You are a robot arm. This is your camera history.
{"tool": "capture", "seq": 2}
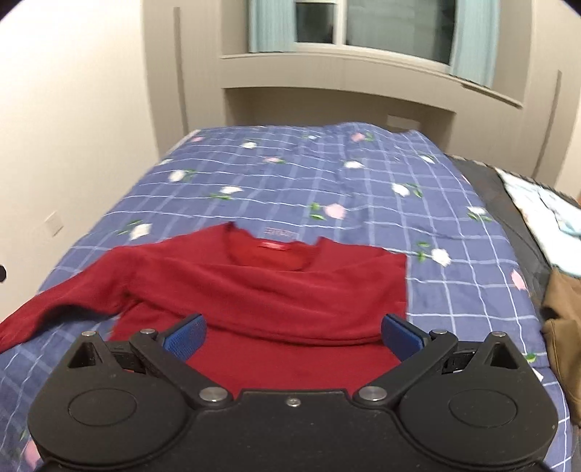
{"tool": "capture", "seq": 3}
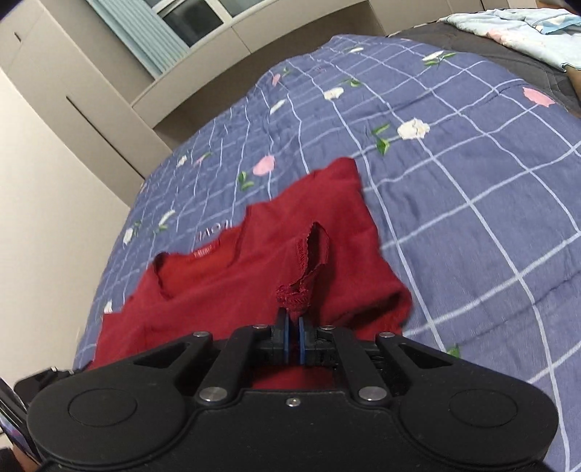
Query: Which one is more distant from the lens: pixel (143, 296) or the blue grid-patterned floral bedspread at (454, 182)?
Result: Pixel (143, 296) is further.
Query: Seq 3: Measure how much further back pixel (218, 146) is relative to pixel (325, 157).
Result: About 31.9 cm.
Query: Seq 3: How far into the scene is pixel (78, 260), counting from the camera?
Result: Depth: 113.7 cm.
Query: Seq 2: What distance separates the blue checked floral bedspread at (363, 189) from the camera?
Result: I'd estimate 62.6 cm.
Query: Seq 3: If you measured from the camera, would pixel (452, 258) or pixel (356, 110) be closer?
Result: Pixel (452, 258), by the look of it.
